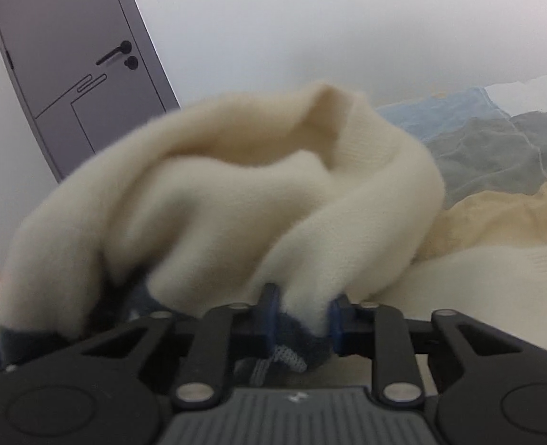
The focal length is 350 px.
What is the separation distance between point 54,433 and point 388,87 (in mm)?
1092

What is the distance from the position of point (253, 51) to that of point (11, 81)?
1.398m

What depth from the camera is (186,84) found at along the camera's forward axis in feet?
3.778

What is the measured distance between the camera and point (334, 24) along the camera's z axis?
0.903 m

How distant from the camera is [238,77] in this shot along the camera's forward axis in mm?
1086

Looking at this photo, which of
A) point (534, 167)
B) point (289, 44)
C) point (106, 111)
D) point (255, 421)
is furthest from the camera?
point (106, 111)

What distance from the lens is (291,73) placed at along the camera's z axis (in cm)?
102.9

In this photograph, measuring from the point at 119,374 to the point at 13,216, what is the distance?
5.959 ft

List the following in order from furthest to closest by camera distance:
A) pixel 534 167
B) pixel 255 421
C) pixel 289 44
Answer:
pixel 289 44
pixel 534 167
pixel 255 421

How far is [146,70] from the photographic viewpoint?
116.0 centimetres

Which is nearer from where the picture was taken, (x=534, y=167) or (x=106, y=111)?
(x=534, y=167)

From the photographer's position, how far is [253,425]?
0.165 ft

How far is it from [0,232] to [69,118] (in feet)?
2.105

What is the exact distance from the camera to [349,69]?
0.970 m

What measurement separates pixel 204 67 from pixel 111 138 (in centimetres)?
57.0

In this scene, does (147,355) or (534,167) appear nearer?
(147,355)

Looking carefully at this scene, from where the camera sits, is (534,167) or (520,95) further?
(520,95)

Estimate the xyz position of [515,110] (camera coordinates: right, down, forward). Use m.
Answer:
(0.315, -0.145, 0.363)

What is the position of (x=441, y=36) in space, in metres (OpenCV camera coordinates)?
(0.478, -0.537, 0.826)

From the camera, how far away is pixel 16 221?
4.578ft

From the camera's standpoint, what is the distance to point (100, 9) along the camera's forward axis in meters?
1.057

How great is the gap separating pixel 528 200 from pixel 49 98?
1810 millimetres

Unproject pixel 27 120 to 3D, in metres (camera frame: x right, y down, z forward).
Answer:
(-1.317, -0.516, 1.474)
